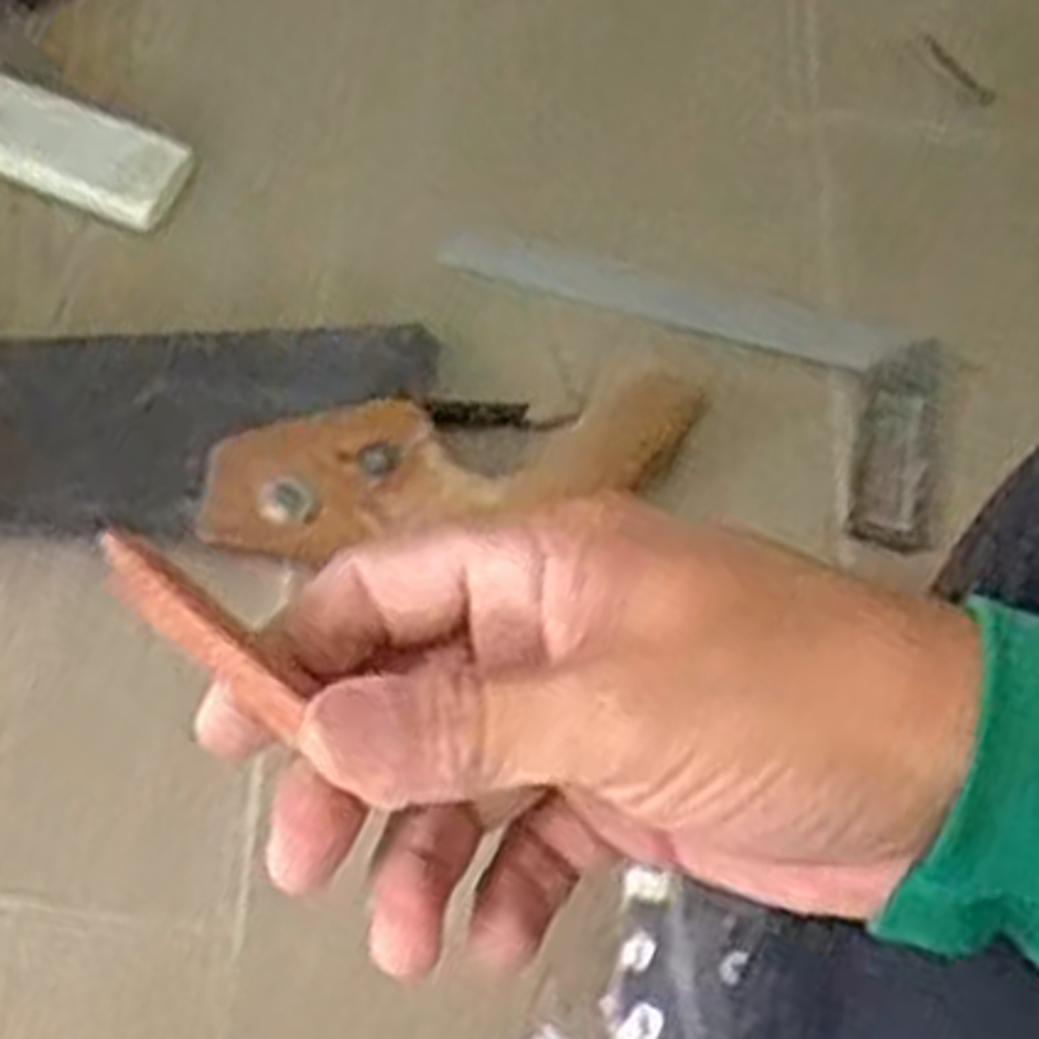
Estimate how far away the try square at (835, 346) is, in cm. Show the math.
Opposite edges: (440, 256), (948, 382)
Actual size ≈ 20.4 cm
Size in the image = sqrt((948 - 440)^2 + (382 - 256)^2) = 523 px
Focal length ≈ 1840 px
Distance from the camera = focal length * actual size / size in the image = 1840 * 20.4 / 523 = 71.8 cm
